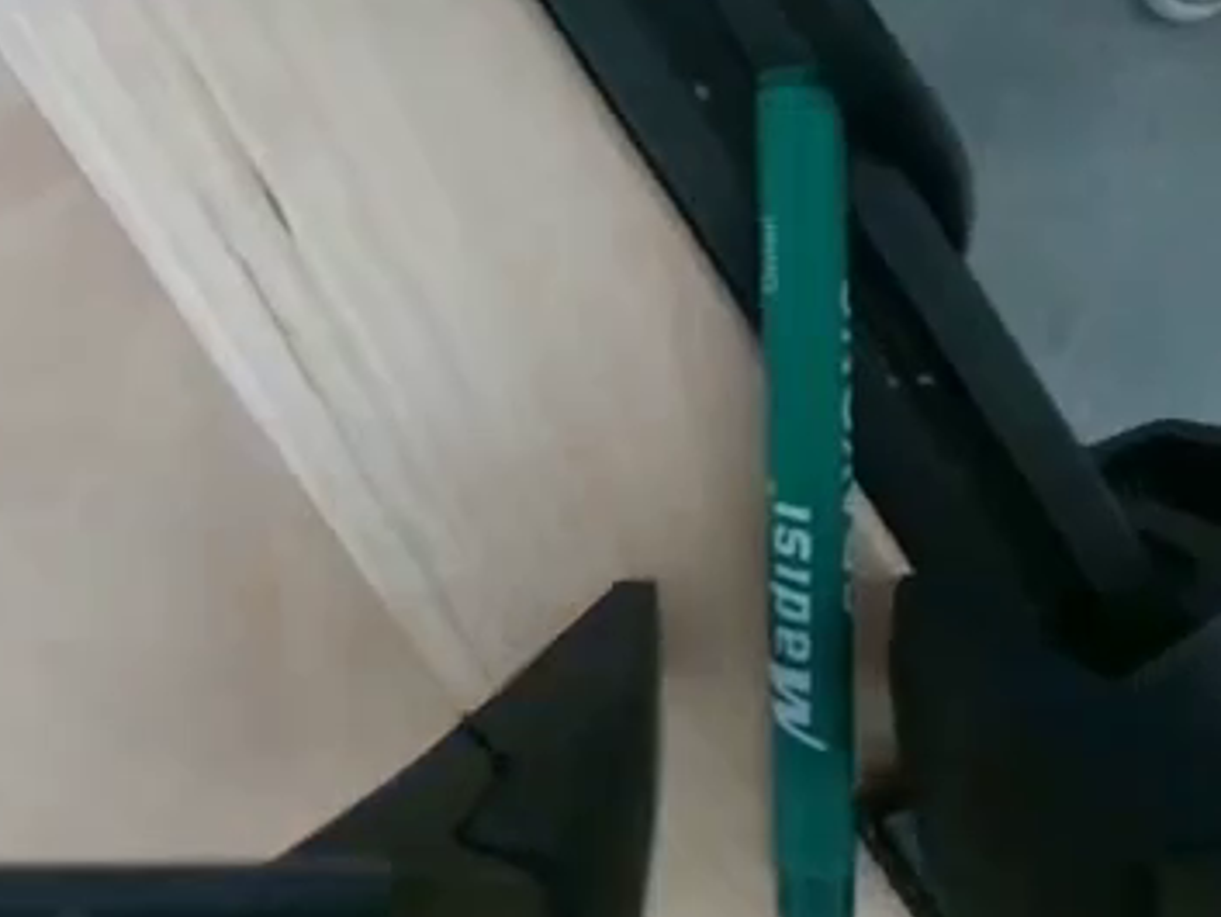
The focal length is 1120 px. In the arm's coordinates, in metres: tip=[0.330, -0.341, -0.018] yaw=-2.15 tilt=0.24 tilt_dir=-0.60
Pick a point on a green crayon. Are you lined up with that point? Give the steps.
Green crayon: at (797, 517)
Going straight down, the gripper lands at: (780, 638)
Offset right in the picture ≈ -0.001 m
Offset up in the picture ≈ 0.016 m
Picture right, in the arm's axes = (cos(yaw), sin(yaw)) = (cos(-2.15), sin(-2.15)) = (-0.547, -0.837)
Picture up, in the arm's axes = (-sin(yaw), cos(yaw)) = (0.837, -0.547)
Move = offset right × picture right + offset up × picture up = -0.001 × (-0.547, -0.837) + 0.016 × (0.837, -0.547) = (0.014, -0.008) m
New position = tip + move = (0.330, -0.341) + (0.014, -0.008) = (0.344, -0.349) m
Distance to move = √(0.014² + (-0.008)²) = 0.016 m
Lined up (within 0.02 m)? 0.016 < 0.02, so yes
